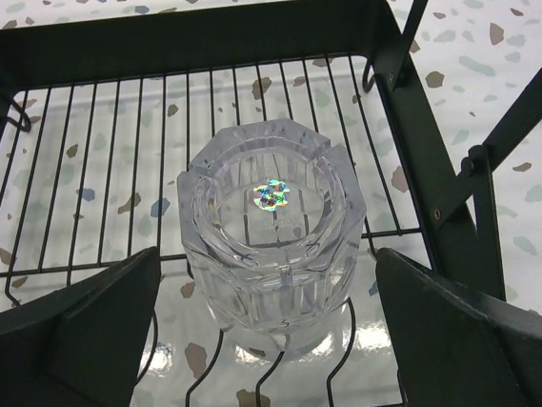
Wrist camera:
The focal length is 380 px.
Compare the spot at 229,392 with the spot at 80,293: which one is closer to the camera?
The spot at 80,293 is nearer the lens.
Is the spot at 250,395 farther from the camera than the spot at 525,35? True or false?
False
how far is the spot at 250,395 from the spot at 150,265 in real life
Around 11.0 centimeters.
Which is nearest the camera out of the spot at 67,214 and the spot at 150,265?
Going with the spot at 150,265.
How far apart are the spot at 525,35 and the spot at 229,392 in real space, point to point?
I'd say 36.5 centimeters.
Check whether the distance from the camera to the spot at 470,18 exceeds 51 centimeters. True or false?
False
How far off is the spot at 67,214 from the spot at 80,293?
It comes to 19.1 centimeters.
